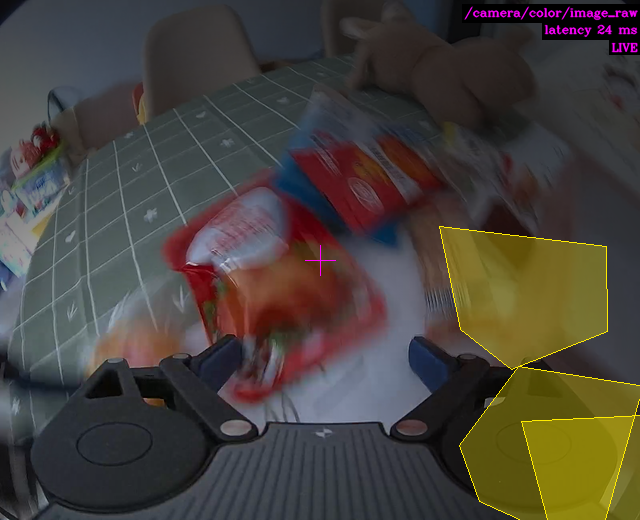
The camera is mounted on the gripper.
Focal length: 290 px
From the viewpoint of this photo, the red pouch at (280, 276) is 15.4cm away.
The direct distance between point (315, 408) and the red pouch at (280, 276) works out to 7.2cm.
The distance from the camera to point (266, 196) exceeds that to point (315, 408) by 3.9cm.
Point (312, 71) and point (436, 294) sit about 41.3cm from each other.
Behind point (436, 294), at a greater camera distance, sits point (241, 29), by 64.7cm.
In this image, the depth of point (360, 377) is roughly 15.0cm.
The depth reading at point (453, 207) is 19.6cm.
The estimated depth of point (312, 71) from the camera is 39.8cm.
